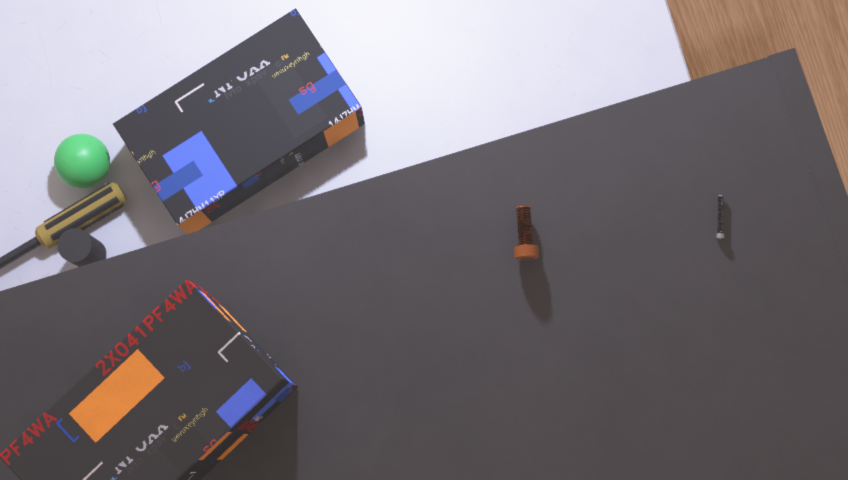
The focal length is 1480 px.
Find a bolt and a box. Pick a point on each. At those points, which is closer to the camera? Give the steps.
Bolt: at (525, 235), depth ≈ 76.0 cm
Box: at (240, 122), depth ≈ 112.3 cm
Depths: 76.0 < 112.3
Closer to the camera: bolt
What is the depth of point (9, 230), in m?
1.17
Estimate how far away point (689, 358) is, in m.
0.76
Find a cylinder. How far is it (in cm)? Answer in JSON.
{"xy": [80, 247], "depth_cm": 111.6}
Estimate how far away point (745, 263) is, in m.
0.77
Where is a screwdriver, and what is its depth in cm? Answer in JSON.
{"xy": [71, 219], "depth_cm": 115.3}
